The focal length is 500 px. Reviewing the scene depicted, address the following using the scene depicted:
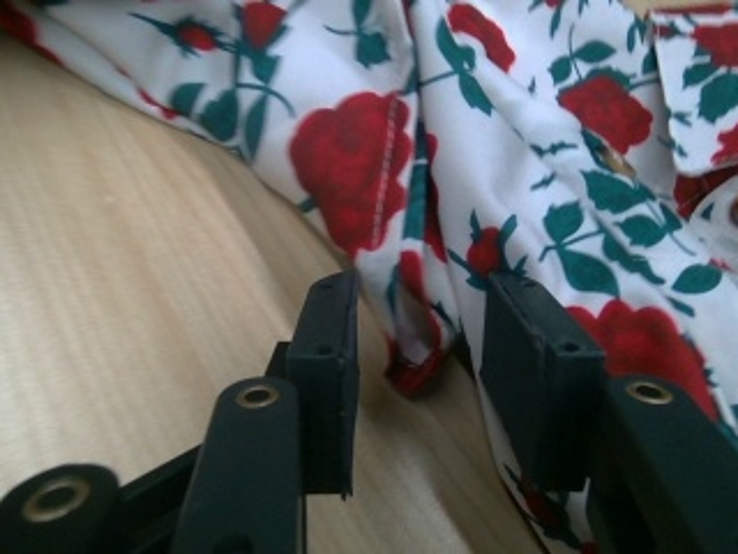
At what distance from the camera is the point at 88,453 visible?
0.105 metres

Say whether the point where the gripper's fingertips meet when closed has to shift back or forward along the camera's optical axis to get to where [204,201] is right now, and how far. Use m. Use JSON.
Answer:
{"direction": "forward", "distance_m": 0.023}

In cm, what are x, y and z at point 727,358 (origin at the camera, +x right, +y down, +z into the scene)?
(7.5, 1.7, 10.3)

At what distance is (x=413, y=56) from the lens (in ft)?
0.405

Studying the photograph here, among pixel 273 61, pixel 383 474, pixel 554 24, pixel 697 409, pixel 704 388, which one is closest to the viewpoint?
pixel 697 409

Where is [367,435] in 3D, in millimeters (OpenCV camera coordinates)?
(0, 38, 120)

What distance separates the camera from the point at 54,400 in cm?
10.7

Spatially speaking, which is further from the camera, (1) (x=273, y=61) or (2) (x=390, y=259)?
(1) (x=273, y=61)

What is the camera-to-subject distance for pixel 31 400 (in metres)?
0.106

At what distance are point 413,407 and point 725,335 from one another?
74mm

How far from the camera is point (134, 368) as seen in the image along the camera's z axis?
0.373ft

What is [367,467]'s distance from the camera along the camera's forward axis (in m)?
0.117

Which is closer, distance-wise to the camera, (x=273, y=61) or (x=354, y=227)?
(x=354, y=227)

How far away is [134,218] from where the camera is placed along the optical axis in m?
0.128

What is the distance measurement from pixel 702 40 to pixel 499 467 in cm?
16.4

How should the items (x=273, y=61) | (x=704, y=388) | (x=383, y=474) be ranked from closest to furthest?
(x=704, y=388) → (x=383, y=474) → (x=273, y=61)

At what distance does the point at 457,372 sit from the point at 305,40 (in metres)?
0.099

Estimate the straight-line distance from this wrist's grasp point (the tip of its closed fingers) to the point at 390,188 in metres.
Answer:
0.029

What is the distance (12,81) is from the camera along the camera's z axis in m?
0.136

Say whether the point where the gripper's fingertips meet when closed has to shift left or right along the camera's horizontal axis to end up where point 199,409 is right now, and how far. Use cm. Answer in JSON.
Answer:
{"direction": "left", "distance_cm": 4.9}

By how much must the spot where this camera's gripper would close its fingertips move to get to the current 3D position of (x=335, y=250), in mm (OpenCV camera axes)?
(-20, -14, 26)

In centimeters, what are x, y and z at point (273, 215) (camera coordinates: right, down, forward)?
(-2.6, -1.7, 13.8)

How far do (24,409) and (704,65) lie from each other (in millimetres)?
219

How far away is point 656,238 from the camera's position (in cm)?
11.8

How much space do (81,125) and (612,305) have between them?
0.459ft

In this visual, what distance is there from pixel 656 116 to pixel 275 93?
5.17 inches
